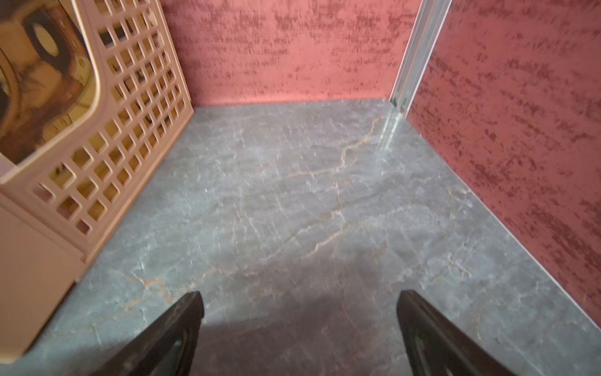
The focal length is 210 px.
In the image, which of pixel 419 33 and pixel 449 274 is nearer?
pixel 449 274

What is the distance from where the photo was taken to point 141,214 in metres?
0.230

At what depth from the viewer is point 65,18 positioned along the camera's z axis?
18.1cm

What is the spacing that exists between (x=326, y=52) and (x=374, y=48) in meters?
0.092

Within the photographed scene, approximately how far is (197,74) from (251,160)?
0.647 ft

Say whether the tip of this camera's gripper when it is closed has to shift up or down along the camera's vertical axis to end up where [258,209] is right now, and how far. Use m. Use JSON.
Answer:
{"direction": "up", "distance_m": 0.026}

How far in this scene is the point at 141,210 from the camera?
0.234 m

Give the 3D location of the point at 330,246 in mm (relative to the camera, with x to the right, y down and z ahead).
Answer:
(33, 56, 208)

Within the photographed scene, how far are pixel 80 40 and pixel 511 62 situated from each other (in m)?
0.464

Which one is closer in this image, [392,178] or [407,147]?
[392,178]

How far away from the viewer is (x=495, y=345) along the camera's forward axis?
157 millimetres

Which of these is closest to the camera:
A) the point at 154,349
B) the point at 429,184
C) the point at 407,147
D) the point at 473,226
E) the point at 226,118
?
the point at 154,349

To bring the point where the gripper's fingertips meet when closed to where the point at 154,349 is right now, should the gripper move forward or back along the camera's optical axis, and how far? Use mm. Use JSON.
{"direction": "back", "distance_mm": 29}

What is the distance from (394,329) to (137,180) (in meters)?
0.297

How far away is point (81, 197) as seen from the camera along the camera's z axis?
18.3 centimetres

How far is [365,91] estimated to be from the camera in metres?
0.441

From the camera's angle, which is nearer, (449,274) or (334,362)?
(334,362)

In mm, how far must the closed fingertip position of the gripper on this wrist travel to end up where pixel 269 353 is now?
87

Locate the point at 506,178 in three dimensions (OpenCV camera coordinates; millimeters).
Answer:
(266, -8, 265)

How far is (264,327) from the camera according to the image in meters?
0.163

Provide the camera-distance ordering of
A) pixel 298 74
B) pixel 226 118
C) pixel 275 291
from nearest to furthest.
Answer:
1. pixel 275 291
2. pixel 226 118
3. pixel 298 74

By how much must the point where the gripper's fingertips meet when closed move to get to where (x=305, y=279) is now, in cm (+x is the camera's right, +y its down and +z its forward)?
(0.7, 2.7, 9.2)

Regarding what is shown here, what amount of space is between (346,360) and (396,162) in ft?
0.759

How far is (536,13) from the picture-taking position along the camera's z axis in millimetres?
232

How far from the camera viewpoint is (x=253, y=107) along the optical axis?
398 mm

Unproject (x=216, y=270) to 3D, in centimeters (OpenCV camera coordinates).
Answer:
(-7.3, 7.2, 19.2)

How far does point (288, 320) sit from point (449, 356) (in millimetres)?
126
